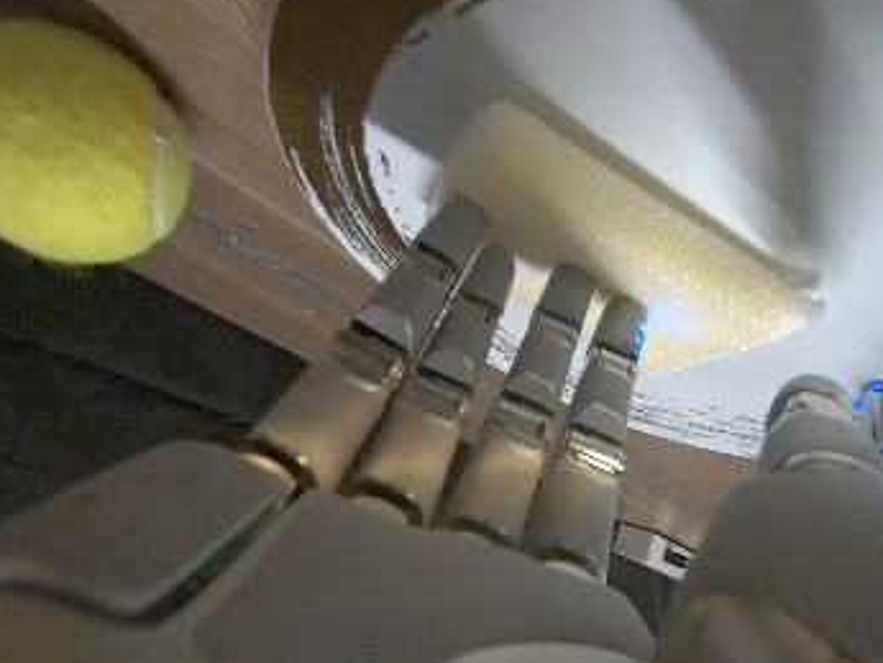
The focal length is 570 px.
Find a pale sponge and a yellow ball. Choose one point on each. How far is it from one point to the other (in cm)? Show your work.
Pale sponge: pixel (569, 211), depth ~ 13.1 cm
Yellow ball: pixel (57, 136), depth ~ 15.3 cm
Gap in the image plane ~ 13.8 cm
Depth gap = 15.3 - 13.1 = 2.2 cm
Straight-line distance = sqrt(gap in the image plane**2 + depth gap**2) = sqrt(13.8**2 + 2.2**2) = 14.0 cm
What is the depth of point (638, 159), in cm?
12.0
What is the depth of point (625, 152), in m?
0.119
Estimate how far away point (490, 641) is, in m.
0.063
